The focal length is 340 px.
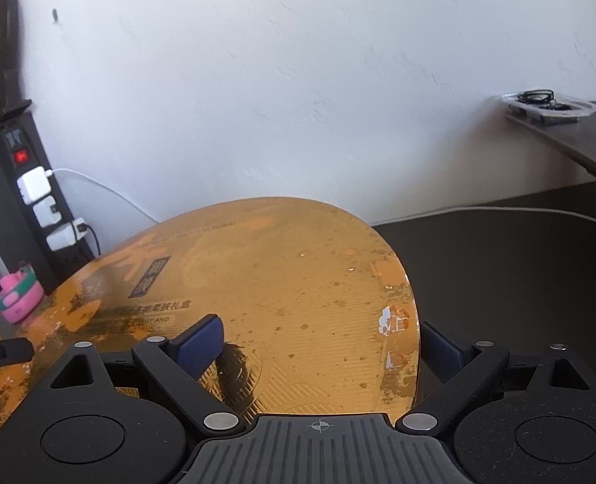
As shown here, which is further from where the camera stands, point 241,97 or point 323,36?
point 241,97

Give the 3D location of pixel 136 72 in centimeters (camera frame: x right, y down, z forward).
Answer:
(-23.5, -24.0, 39.6)

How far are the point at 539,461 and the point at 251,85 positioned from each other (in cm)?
43.3

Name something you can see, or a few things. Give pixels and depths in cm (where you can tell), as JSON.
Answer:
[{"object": "box", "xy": [281, 288]}, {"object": "dark desk", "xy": [506, 279], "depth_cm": 28.7}]

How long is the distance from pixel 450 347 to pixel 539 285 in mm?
249

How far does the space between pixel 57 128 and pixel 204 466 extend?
62.6cm

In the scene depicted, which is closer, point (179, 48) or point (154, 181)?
point (179, 48)

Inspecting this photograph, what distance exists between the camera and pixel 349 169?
1.377ft

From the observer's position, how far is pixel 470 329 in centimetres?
25.6

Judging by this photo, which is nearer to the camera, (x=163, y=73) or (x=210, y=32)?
(x=210, y=32)

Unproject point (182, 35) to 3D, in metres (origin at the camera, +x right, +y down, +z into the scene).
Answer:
(-0.156, -0.269, 0.363)

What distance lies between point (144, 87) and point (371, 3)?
0.320 m

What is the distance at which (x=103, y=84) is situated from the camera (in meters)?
0.409

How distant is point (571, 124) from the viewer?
0.246 meters

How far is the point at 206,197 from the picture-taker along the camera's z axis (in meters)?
0.479

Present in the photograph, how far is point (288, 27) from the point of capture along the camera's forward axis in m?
0.342

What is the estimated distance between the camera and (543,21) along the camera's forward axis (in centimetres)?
26.3

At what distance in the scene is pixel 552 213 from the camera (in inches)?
13.49
